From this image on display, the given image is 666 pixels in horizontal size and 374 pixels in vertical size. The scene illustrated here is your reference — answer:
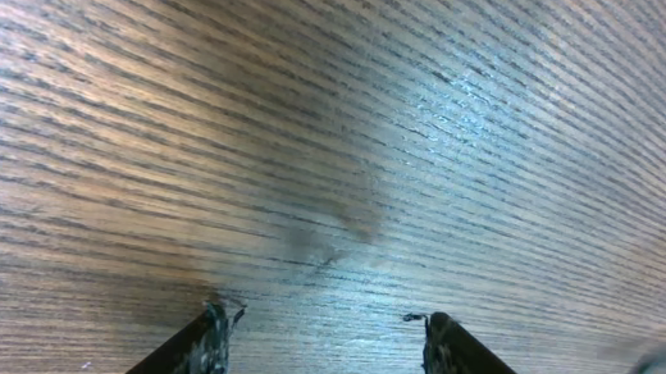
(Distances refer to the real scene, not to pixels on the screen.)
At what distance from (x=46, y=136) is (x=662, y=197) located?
0.17 meters

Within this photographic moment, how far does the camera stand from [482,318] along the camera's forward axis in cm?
13.8

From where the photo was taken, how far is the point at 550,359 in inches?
7.02

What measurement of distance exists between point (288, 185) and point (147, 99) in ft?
0.10

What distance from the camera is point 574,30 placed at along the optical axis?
0.277 feet

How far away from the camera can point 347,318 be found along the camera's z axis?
0.11 meters

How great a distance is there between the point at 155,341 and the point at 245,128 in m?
0.06

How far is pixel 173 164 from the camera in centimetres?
7.2

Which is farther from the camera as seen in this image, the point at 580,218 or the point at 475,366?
the point at 580,218

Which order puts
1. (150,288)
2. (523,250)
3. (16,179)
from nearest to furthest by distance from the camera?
(16,179)
(150,288)
(523,250)

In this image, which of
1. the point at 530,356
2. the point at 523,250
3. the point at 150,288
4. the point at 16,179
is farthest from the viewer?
the point at 530,356

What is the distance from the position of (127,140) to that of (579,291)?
0.513 ft

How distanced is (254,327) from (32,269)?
0.160ft

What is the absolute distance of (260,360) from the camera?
0.363ft

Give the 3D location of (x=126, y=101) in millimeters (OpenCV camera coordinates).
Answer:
(-32, -13, 63)

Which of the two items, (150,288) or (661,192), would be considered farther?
(661,192)

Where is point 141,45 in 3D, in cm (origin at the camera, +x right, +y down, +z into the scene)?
(-2.8, -2.1, 6.0)

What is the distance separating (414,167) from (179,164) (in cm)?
4.8

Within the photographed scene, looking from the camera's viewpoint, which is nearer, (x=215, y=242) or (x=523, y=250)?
(x=215, y=242)

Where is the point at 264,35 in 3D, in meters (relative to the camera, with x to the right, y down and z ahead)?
(-0.011, -0.024, 0.065)

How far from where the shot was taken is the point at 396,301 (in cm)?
11.6

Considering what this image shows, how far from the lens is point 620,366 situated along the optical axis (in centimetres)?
21.7

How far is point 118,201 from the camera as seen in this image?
0.236 ft
